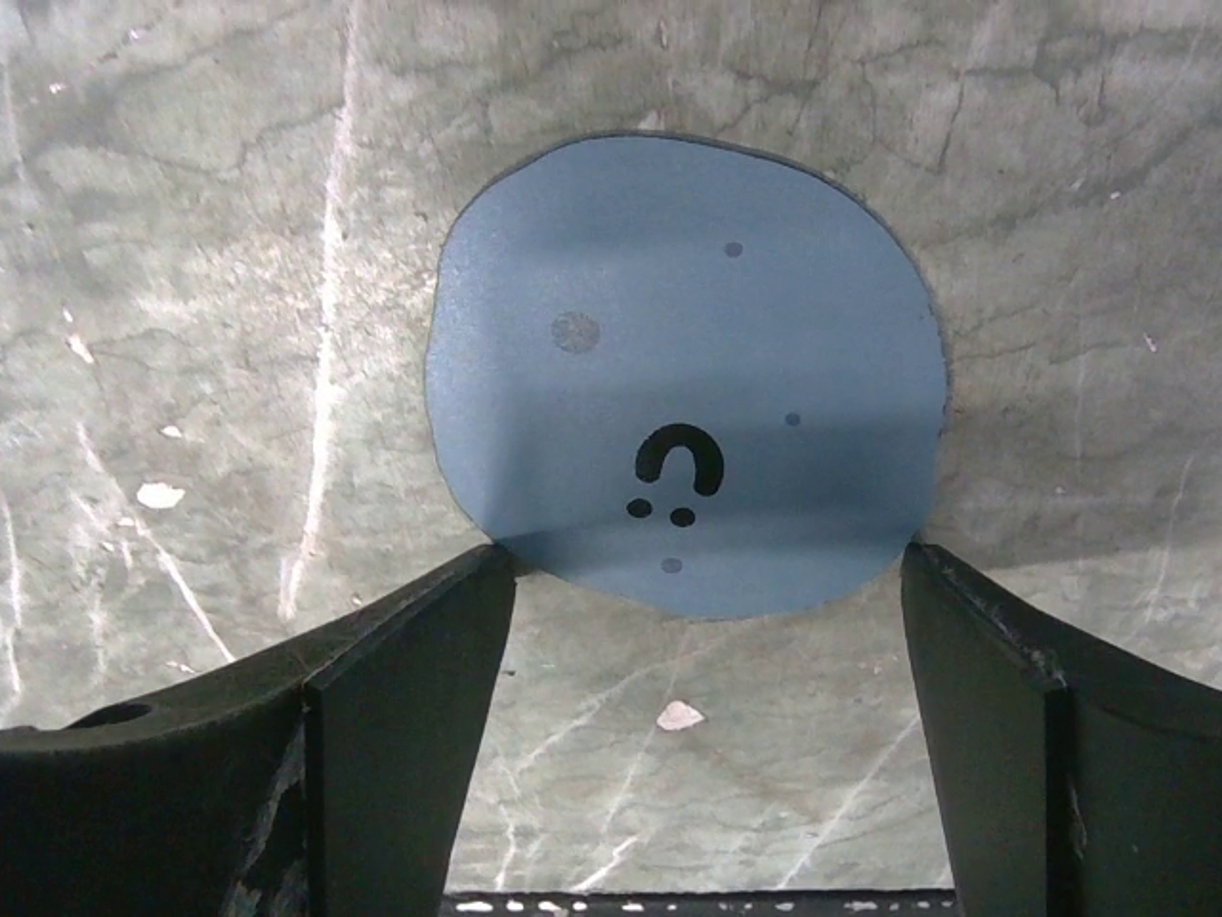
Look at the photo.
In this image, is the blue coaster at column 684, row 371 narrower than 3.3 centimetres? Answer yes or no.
no
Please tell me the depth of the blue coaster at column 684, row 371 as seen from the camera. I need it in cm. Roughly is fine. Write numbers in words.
thirteen centimetres
